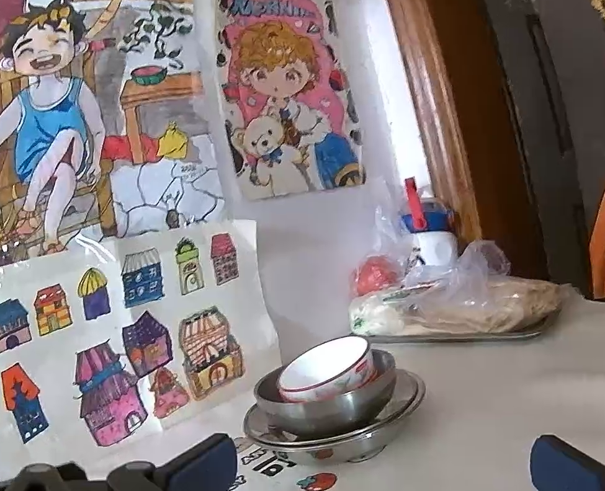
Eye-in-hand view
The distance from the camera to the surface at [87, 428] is 45.4 cm.
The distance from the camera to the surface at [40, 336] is 44.0 cm.
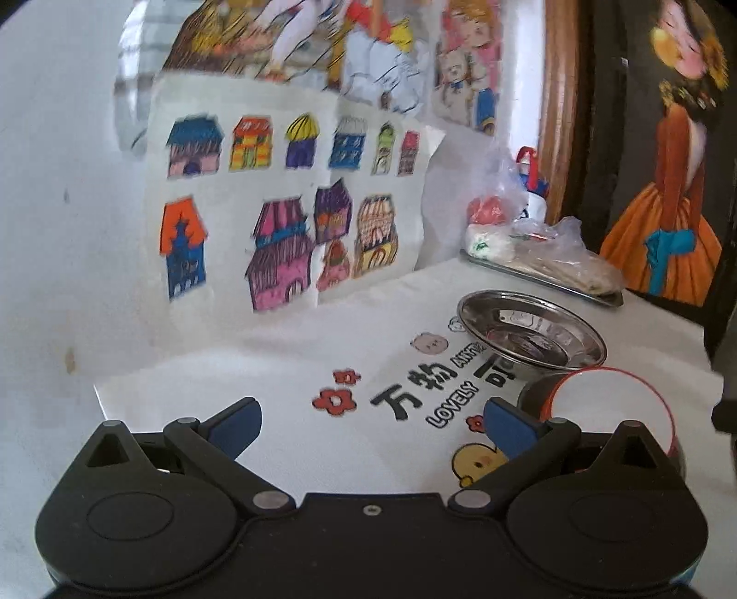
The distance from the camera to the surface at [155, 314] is 24.7 cm.
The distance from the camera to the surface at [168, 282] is 24.8 cm.
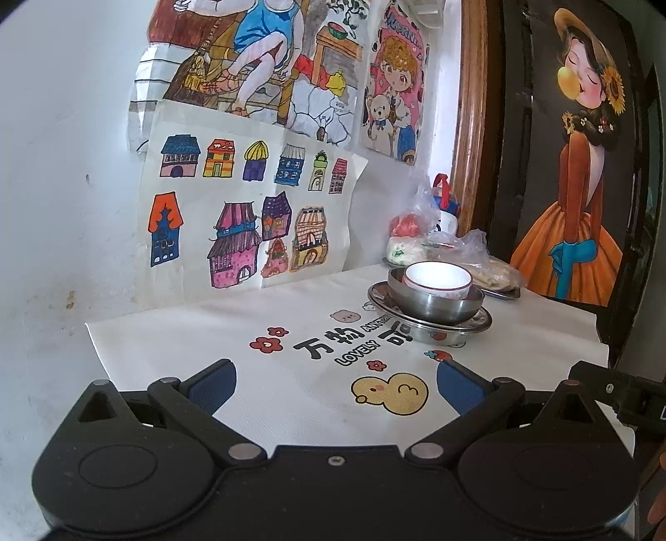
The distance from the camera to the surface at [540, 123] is 79.4 cm.
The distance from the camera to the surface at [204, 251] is 35.9 cm.
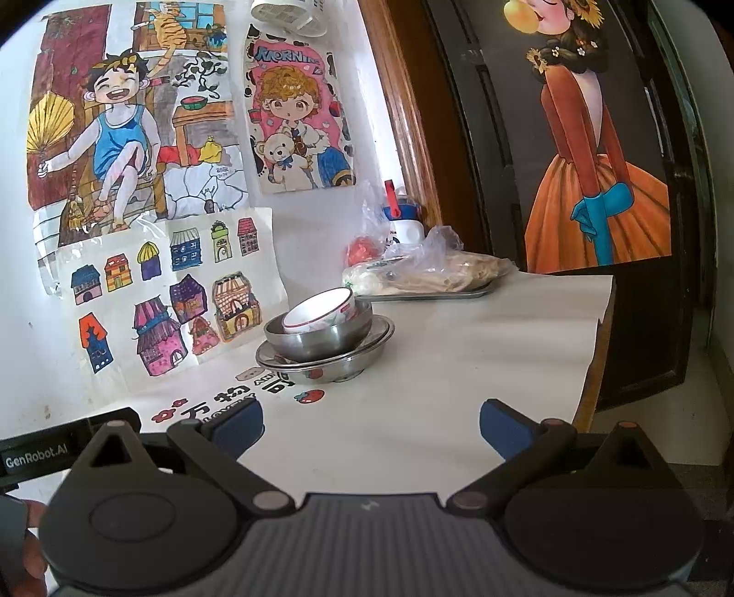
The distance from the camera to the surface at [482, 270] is 54.3 cm.
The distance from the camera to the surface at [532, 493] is 5.3 cm.
